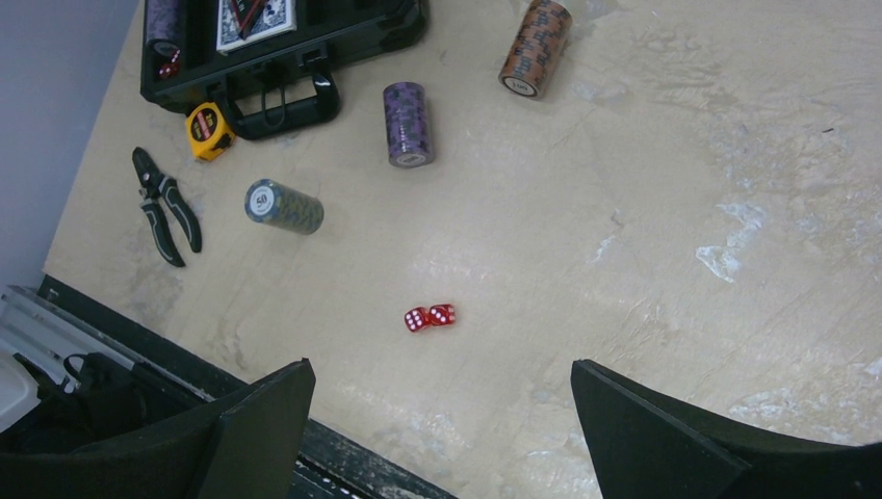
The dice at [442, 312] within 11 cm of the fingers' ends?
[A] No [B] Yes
[A]
